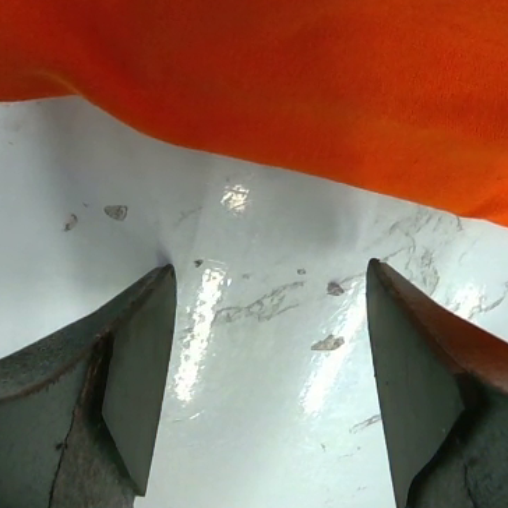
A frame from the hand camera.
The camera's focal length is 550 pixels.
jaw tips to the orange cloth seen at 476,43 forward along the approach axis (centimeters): 2.7
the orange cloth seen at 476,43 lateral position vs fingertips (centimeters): 4.8 right
